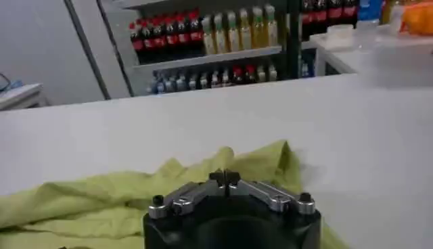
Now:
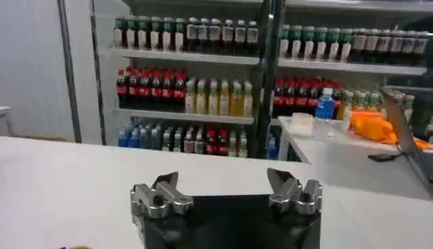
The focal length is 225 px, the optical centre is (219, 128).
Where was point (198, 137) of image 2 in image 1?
[225, 79]
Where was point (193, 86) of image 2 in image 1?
[209, 24]
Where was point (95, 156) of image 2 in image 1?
[128, 108]
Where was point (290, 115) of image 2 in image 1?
[324, 31]
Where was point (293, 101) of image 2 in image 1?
[325, 15]
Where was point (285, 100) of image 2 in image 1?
[315, 16]
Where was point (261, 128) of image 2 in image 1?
[291, 57]
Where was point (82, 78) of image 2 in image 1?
[97, 45]
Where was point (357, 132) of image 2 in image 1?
[412, 31]
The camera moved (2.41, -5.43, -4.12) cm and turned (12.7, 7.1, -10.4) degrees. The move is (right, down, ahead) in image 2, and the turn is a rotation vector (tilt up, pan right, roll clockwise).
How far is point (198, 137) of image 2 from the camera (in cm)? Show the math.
In image 1: (225, 79)
Lens distortion: small
Without the rotation = (225, 79) rotated by (-12.7, -7.1, 10.4) degrees = (201, 129)
Disparity in y = 129 - 137 = -8 px, too small to triangulate
Depth by eye ≈ 143.6 cm
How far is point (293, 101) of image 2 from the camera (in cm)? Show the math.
In image 1: (325, 15)
Lens distortion: small
Without the rotation = (325, 15) rotated by (-12.7, -7.1, 10.4) degrees = (299, 91)
Disparity in y = 91 - 101 = -10 px
Pixels from centre = 91 - 128 = -37 px
Depth = (focal length · move down - pixels from centre · move ahead) / disparity = (225 · (-5.43) - (-37) · (-4.12)) / (-10) = (-1221.75 - 152.44) / (-10) = -1374.19 / (-10) = 137.4 cm
